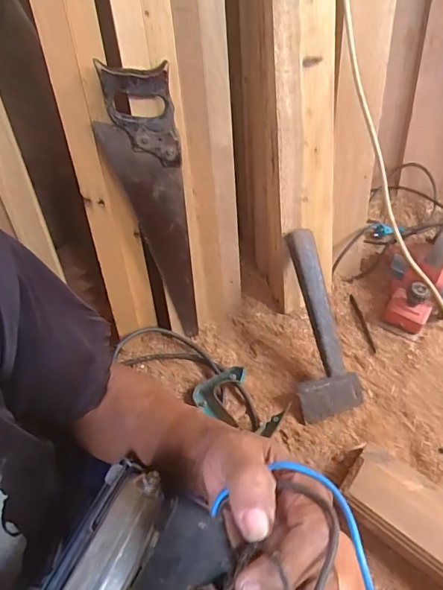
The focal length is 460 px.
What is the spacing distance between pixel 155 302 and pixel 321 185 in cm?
37.4

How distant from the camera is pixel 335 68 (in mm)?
753

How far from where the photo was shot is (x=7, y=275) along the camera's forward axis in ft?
0.958

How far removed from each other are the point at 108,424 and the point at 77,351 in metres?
0.081

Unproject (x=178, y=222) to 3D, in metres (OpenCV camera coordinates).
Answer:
(-0.069, -0.117, 0.738)

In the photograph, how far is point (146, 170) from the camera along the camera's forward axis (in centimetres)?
66.4

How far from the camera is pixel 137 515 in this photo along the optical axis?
0.973ft

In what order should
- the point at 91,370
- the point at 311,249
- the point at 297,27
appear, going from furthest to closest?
the point at 311,249 → the point at 297,27 → the point at 91,370

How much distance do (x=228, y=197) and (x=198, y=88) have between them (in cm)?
17.0

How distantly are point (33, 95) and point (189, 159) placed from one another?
321 mm

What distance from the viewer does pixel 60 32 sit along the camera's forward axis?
0.539m

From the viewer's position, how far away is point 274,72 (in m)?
0.709

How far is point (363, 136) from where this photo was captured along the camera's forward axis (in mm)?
833

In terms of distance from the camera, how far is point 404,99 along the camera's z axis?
1122 millimetres

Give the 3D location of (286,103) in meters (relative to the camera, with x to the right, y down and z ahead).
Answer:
(0.104, -0.306, 0.732)

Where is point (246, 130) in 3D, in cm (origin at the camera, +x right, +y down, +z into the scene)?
(4.8, -31.5, 87.9)

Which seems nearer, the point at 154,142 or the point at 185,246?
the point at 154,142

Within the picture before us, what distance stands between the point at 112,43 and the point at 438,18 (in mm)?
872

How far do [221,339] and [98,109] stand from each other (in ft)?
1.564

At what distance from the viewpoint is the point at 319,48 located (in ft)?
2.339

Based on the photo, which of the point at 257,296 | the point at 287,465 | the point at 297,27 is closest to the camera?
the point at 287,465

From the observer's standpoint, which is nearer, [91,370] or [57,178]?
[91,370]

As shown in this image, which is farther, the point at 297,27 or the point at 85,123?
the point at 297,27
